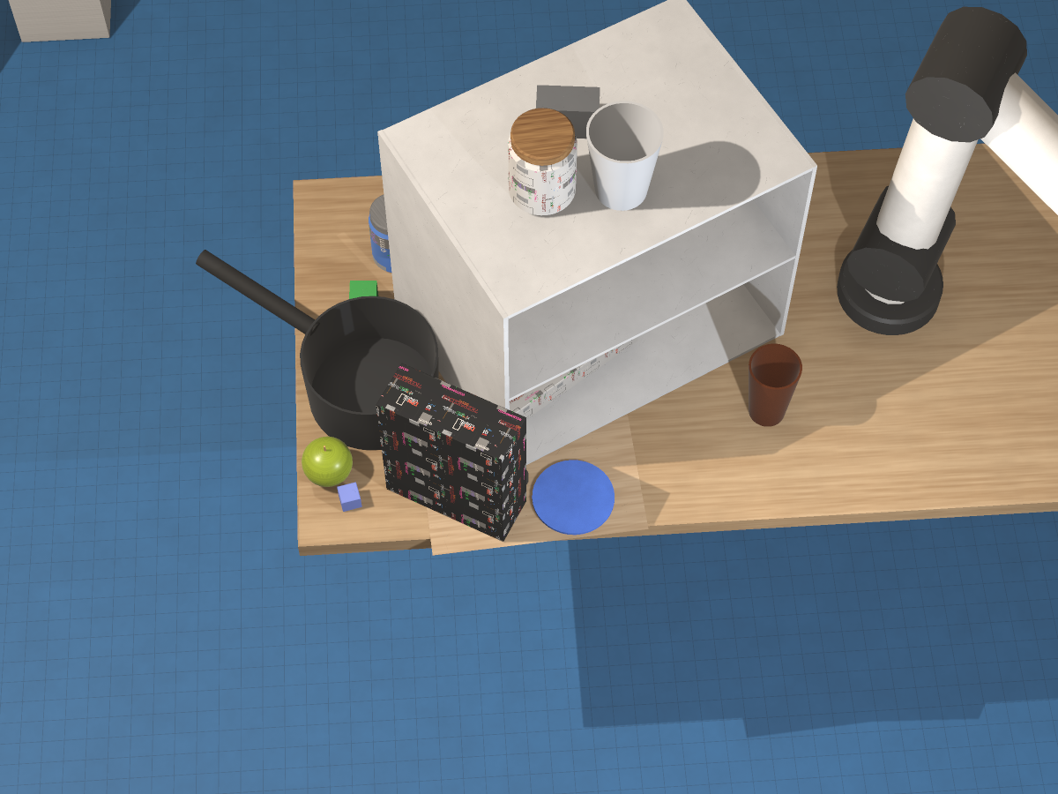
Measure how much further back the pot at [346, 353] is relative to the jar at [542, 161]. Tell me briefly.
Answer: That's about 0.42 m.
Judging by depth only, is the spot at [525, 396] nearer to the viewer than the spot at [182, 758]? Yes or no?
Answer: Yes
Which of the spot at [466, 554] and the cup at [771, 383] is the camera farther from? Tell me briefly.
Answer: The spot at [466, 554] is farther.
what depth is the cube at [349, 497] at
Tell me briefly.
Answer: Its depth is about 2.58 m.
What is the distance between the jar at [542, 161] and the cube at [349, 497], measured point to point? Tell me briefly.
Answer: The distance is about 0.53 m.
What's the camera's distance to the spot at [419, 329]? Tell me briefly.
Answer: I'd estimate 2.66 m.
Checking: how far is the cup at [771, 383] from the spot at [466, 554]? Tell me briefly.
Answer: About 0.78 m.
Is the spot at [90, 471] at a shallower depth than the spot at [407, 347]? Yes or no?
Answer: No
